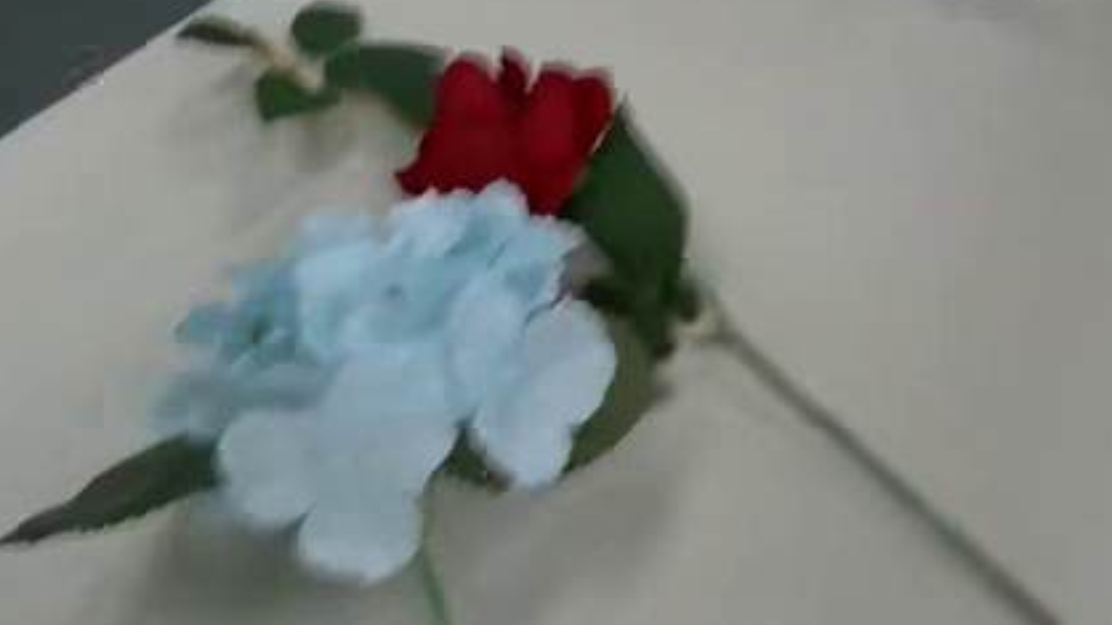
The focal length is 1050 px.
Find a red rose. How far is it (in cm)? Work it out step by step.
Position in the image: (546, 136)
Edge pixels: (433, 115), (590, 157)
Size in the image = sqrt((590 - 433)^2 + (157 - 115)^2) = 163 px
Physical size ≈ 6.0 cm
Distance = focal length * physical size / size in the image = 1050 * 6.0 / 163 = 38.7 cm
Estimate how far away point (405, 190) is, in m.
0.413
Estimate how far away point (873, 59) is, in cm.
53.7
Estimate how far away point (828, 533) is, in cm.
39.6
